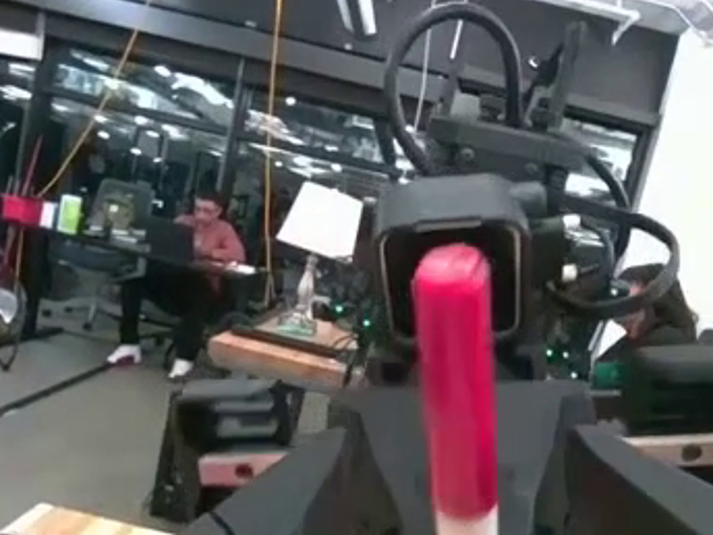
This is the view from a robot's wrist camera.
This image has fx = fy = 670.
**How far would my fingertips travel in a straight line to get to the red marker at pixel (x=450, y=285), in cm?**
3.1 centimetres.

